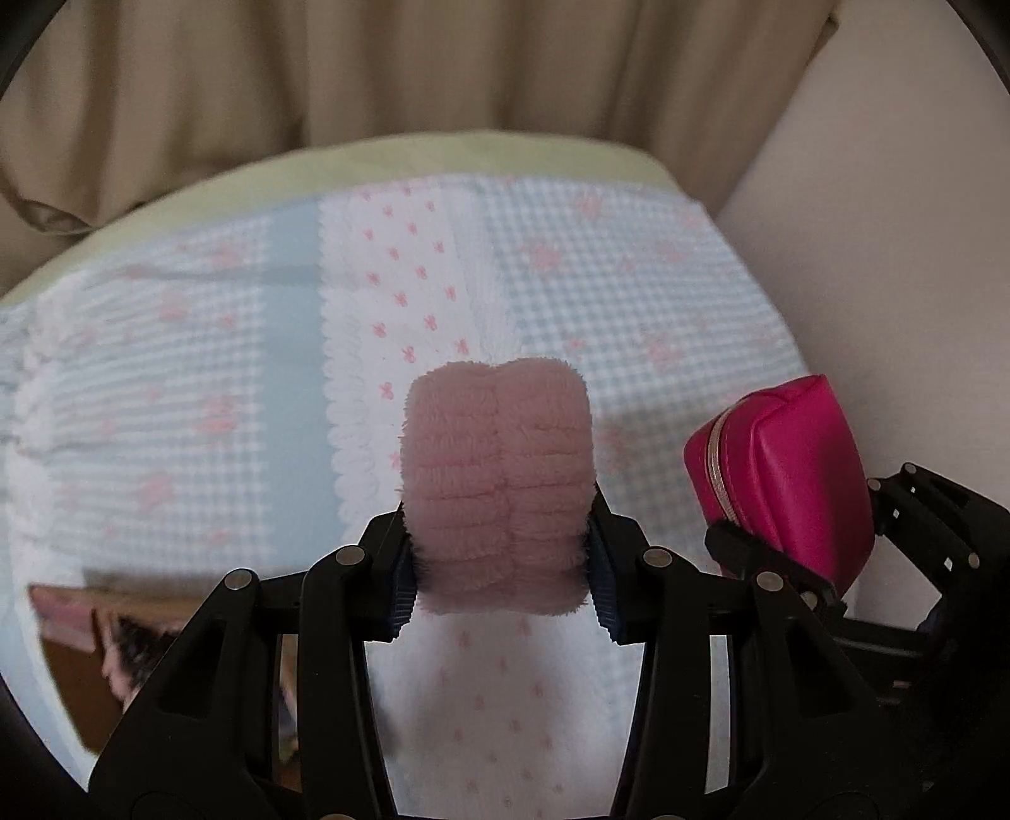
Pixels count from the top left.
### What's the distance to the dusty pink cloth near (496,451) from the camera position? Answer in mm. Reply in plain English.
The dusty pink cloth near (496,451) has a depth from the camera of 91 millimeters.

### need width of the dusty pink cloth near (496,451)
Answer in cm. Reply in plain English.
The true width of the dusty pink cloth near (496,451) is 4.8 centimeters.

